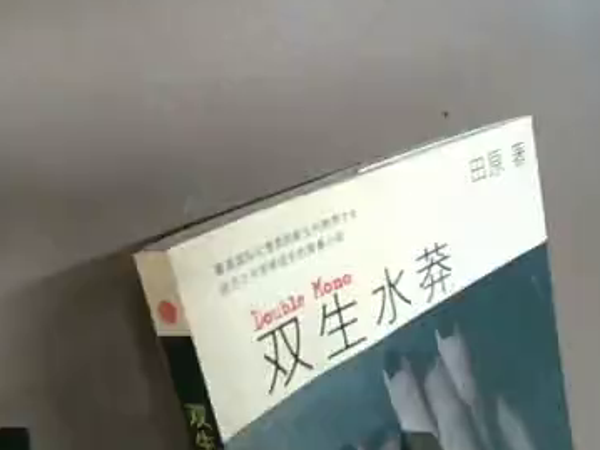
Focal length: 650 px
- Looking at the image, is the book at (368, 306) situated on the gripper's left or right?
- Right
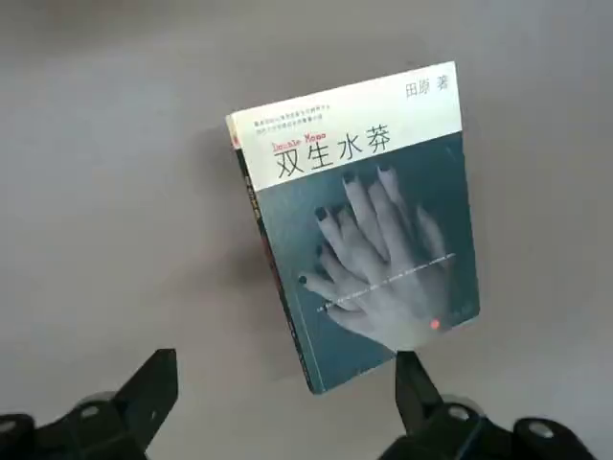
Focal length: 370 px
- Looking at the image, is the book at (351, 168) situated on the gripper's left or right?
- Right
